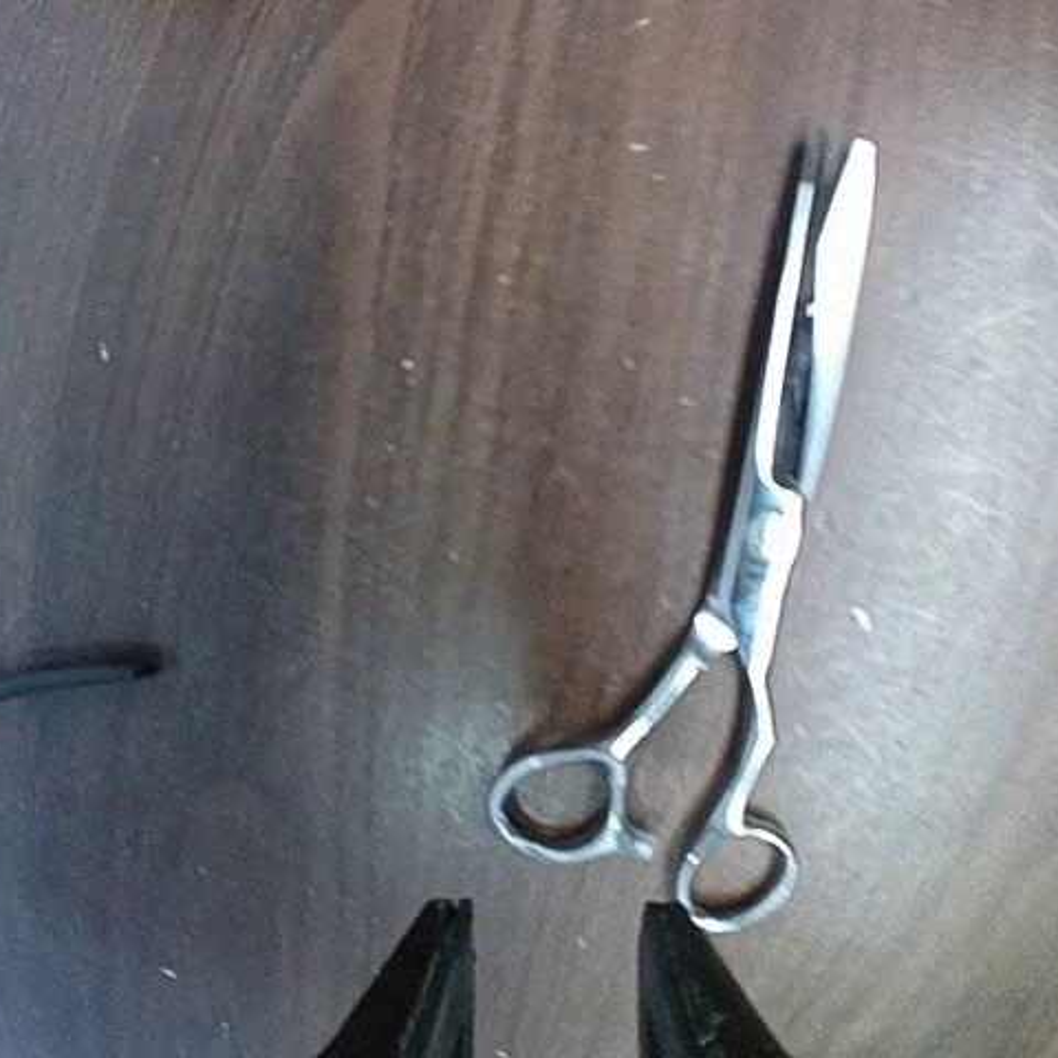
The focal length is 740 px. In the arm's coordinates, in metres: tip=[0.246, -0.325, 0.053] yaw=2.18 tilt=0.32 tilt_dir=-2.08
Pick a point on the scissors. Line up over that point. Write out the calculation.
Scissors: at (796, 380)
Spot straight below the gripper: (590, 794)
Error right in the image ≈ 0.036 m
Error up in the image ≈ 0.077 m
Image right, in the arm's axes = (cos(yaw), sin(yaw)) = (cos(2.18), sin(2.18)) = (-0.572, 0.820)
Image up, in the arm's axes = (-sin(yaw), cos(yaw)) = (-0.820, -0.572)
Move = error right × image right + error up × image up = 0.036 × (-0.572, 0.820) + 0.077 × (-0.820, -0.572) = (-0.084, -0.015) m
New position = tip + move = (0.246, -0.325) + (-0.084, -0.015) = (0.162, -0.340) m
Distance to move = √((-0.084)² + (-0.015)²) = 0.085 m
Lined up already (within 0.02 m)? 0.085 ≥ 0.02, so no
